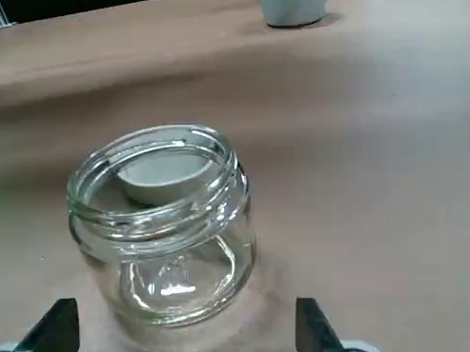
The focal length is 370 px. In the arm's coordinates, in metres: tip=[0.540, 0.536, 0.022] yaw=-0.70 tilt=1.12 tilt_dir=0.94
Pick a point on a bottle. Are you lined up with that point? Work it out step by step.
Bottle: pixel (160, 224)
Where the gripper would land if lowered vertically: (199, 337)
Gap right in the picture ≈ -0.005 m
Gap up in the picture ≈ 0.011 m
Picture right, in the arm's axes = (cos(yaw), sin(yaw)) = (cos(-0.70), sin(-0.70)) = (0.765, -0.644)
Picture up, in the arm's axes = (-sin(yaw), cos(yaw)) = (0.644, 0.765)
Move = gap right · picture right + gap up · picture up = -0.005 · (0.765, -0.644) + 0.011 · (0.644, 0.765) = (0.003, 0.012) m
Target = tip + move = (0.540, 0.536) + (0.003, 0.012) = (0.543, 0.548) m
Distance to move = √(0.003² + 0.012²) = 0.012 m
Lined up (within 0.02 m)? 0.012 < 0.02, so yes
